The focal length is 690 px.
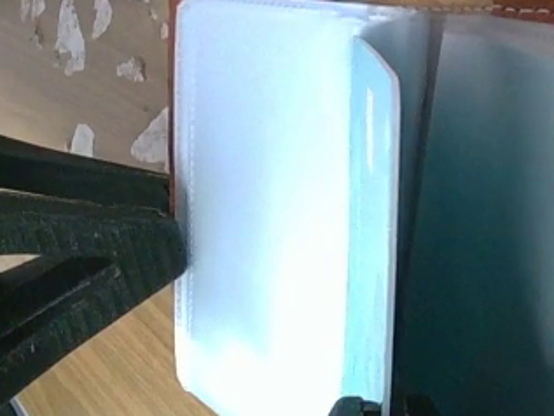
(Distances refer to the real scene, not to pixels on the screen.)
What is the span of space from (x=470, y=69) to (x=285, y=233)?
52mm

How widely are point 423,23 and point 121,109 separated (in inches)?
5.43

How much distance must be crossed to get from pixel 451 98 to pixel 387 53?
12 mm

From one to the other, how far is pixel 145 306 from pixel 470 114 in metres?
0.15

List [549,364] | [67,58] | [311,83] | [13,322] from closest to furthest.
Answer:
[549,364] → [311,83] → [13,322] → [67,58]

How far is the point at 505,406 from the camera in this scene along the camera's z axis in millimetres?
93

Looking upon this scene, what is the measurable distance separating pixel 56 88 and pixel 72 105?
0.056 feet

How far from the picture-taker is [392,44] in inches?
3.83

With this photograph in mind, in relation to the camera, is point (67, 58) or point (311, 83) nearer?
point (311, 83)

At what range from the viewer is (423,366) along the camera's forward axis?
105mm

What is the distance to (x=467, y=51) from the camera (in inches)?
3.64

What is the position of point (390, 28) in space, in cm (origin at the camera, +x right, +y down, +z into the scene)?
(1.6, -2.6, 9.7)

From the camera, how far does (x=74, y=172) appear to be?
17.5 centimetres

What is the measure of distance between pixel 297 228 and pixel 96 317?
6.0cm

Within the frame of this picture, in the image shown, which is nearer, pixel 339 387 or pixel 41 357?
pixel 339 387

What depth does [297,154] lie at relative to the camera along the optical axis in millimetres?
124

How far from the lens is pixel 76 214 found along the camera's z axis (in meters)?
0.15

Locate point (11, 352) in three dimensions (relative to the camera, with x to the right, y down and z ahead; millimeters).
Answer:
(-57, 31, 158)

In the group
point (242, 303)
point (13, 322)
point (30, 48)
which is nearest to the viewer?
point (242, 303)

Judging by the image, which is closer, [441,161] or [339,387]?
[441,161]

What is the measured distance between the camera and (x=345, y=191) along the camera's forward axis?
113mm

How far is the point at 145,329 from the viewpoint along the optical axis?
0.22 metres

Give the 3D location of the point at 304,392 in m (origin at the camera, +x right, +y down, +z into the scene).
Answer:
(0.006, 0.036, 0.134)
